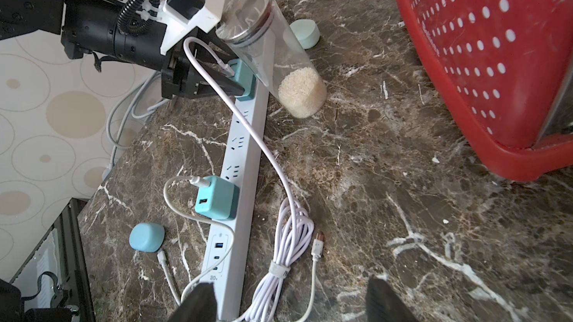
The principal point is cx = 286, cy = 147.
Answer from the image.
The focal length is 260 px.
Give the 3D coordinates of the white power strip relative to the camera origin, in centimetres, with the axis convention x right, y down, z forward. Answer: (-6.6, 2.7, 35.1)
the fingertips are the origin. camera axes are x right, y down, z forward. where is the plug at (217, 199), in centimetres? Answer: (-8.1, 0.6, 19.6)
